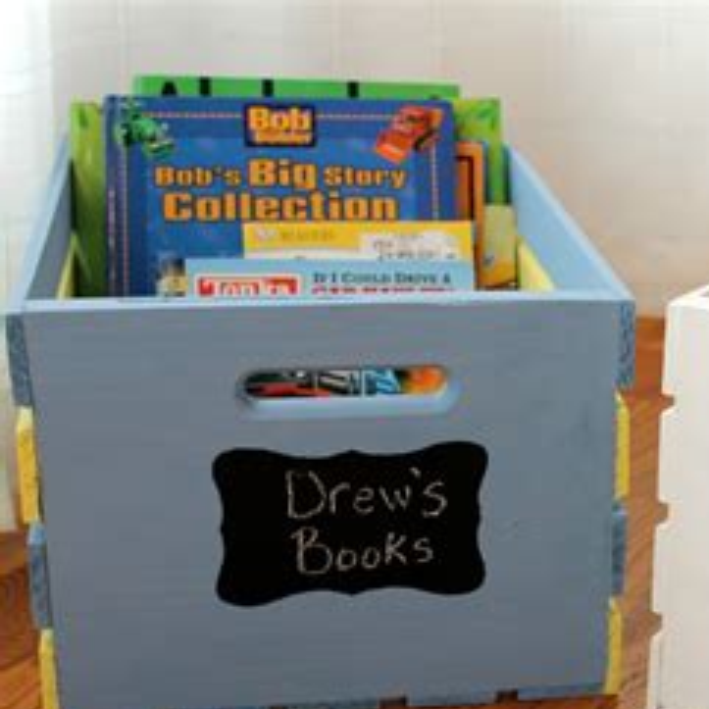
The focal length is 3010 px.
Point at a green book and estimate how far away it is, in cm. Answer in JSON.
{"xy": [286, 86], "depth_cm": 192.8}
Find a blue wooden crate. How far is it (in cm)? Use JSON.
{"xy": [177, 513], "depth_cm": 168.5}
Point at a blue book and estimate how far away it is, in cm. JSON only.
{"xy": [263, 175], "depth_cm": 190.6}
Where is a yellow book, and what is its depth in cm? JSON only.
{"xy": [363, 239], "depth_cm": 189.4}
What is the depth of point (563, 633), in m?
1.771
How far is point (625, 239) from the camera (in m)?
2.370
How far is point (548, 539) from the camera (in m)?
1.745
